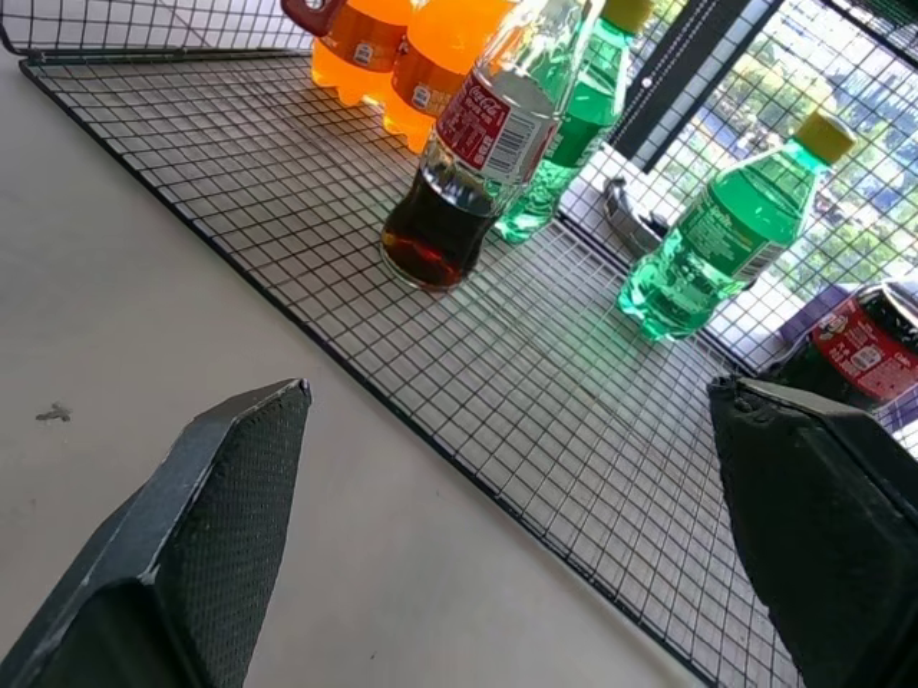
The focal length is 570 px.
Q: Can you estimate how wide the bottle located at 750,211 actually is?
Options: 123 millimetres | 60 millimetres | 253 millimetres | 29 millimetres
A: 60 millimetres
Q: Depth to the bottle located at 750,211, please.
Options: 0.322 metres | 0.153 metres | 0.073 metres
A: 0.322 metres
